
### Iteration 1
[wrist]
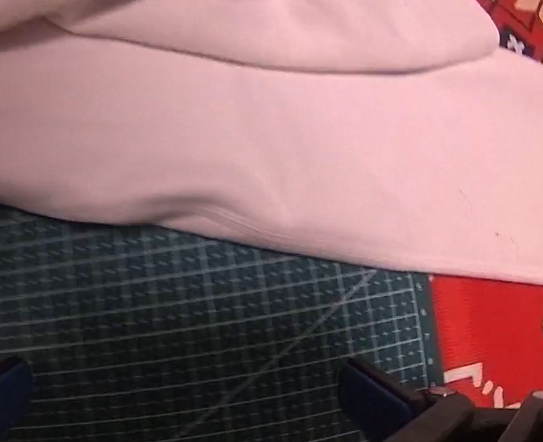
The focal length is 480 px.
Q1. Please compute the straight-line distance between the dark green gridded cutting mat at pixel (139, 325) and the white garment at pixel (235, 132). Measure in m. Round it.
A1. 0.08 m

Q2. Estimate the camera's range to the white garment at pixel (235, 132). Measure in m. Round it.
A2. 0.18 m


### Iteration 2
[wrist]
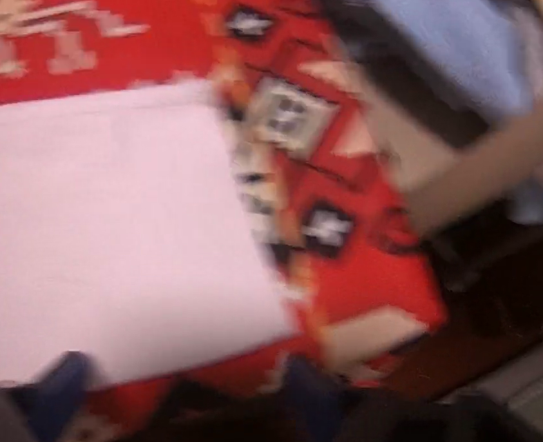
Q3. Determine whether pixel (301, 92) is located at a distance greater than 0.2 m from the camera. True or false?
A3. true


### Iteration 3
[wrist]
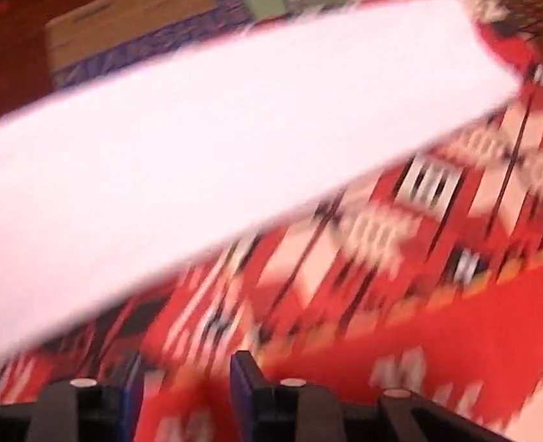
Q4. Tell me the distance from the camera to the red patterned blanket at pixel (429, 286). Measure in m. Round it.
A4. 0.28 m

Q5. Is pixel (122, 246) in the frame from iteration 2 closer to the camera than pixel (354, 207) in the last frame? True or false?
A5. true

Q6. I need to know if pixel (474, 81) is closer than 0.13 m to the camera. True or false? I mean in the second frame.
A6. false

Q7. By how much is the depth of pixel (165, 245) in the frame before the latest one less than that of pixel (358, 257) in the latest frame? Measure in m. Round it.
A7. 0.09 m

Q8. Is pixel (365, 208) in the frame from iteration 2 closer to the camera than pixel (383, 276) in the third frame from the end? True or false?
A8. false

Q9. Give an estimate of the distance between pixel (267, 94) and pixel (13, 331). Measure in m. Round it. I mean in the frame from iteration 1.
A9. 0.13 m

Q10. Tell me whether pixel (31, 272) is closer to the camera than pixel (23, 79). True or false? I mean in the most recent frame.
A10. true

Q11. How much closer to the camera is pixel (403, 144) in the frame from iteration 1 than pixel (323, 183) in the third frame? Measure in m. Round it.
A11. 0.11 m

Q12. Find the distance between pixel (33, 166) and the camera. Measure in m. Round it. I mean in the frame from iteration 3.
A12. 0.33 m

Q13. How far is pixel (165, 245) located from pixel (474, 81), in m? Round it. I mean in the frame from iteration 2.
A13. 0.21 m

